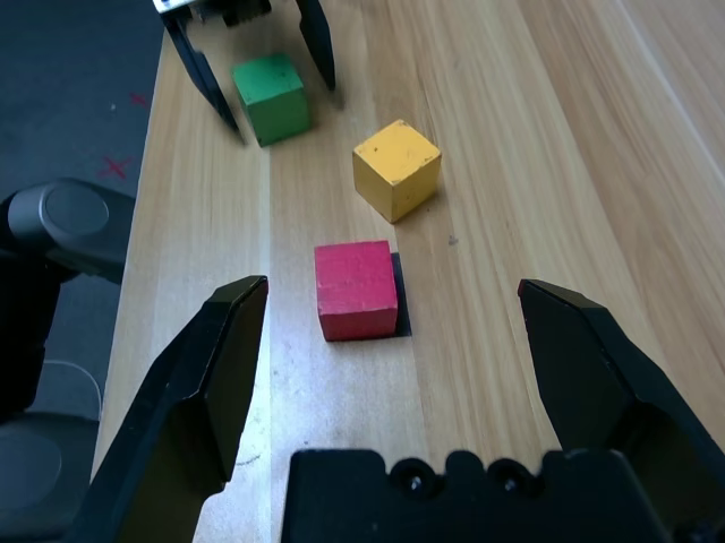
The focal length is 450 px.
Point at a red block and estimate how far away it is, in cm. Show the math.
Position in the image: (357, 289)
Opposite edges: (351, 242), (361, 339)
Size in pixels = √((361 - 351)² + (339 - 242)²) = 98 px
Actual size ≈ 5.4 cm
Depth = focal length × actual size / size in pixels = 450 × 5.4 / 98 = 24.8 cm
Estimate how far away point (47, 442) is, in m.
0.347
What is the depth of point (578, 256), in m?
0.268
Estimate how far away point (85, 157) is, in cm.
135.4
